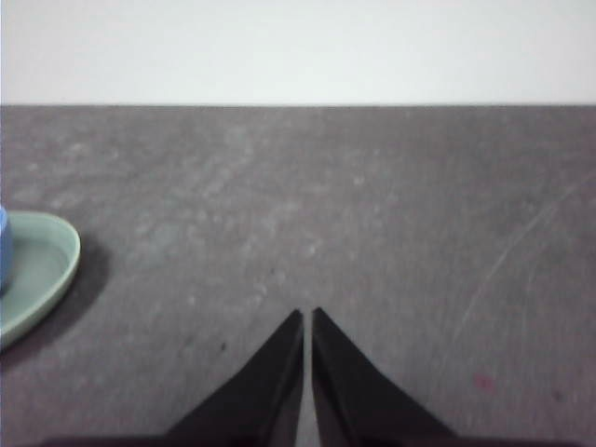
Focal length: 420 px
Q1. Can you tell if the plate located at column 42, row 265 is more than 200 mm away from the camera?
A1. yes

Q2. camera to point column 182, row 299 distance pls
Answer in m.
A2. ~0.316 m

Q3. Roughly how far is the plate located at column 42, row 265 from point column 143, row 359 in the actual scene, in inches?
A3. ~6.1 in

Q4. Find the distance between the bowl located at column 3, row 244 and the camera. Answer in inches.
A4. ~12.0 in

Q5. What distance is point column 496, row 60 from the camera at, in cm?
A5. ~63.7 cm

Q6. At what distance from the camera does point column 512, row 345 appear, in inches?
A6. ~10.4 in

